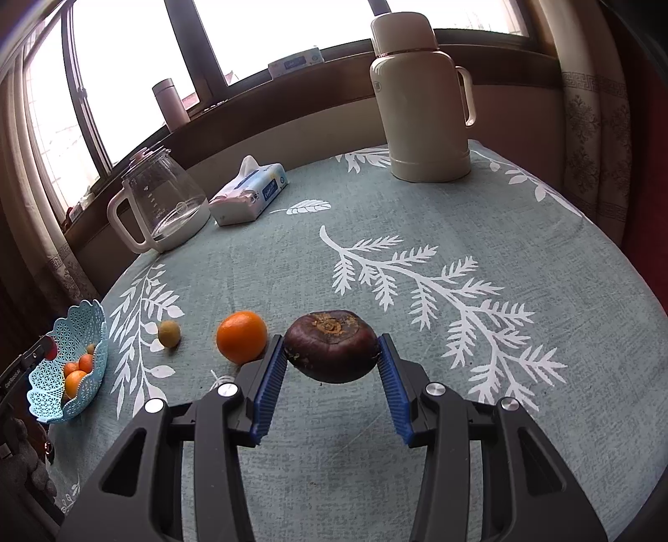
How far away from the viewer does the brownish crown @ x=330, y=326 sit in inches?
4.5
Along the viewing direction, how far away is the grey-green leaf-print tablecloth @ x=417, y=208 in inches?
10.6
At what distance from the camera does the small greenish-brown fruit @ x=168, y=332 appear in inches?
8.5
